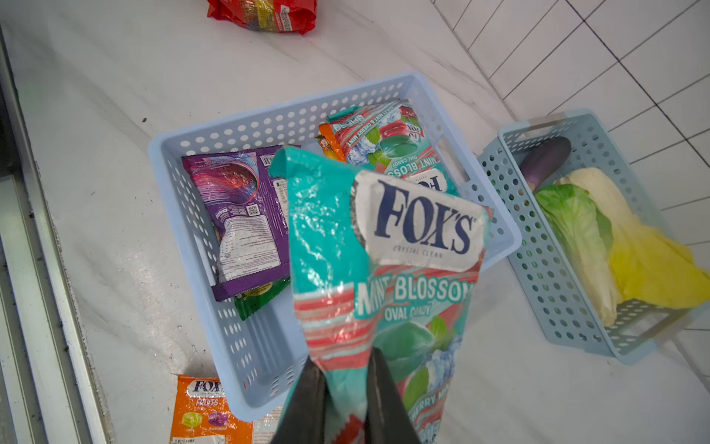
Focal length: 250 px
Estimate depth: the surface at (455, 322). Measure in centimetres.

The depth is 10.6 cm.

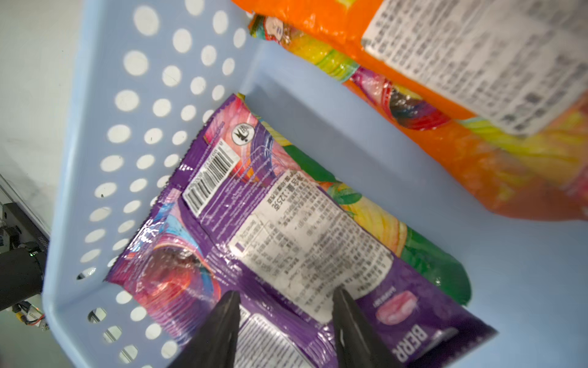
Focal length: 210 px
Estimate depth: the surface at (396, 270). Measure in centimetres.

The depth is 8.9 cm.

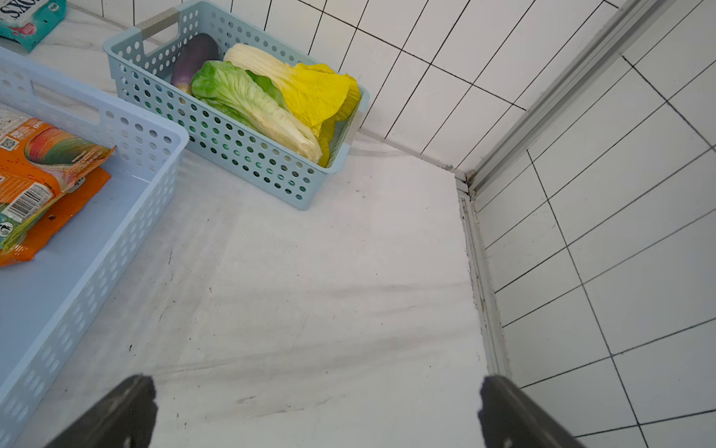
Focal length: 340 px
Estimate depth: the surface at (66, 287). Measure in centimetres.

The depth is 26.9 cm.

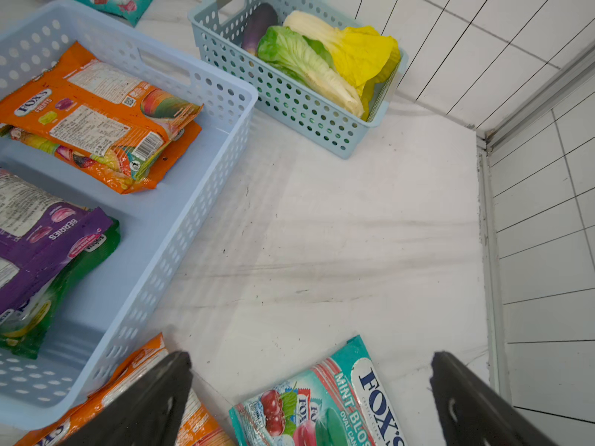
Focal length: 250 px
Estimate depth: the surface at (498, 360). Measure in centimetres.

The depth is 36.3 cm.

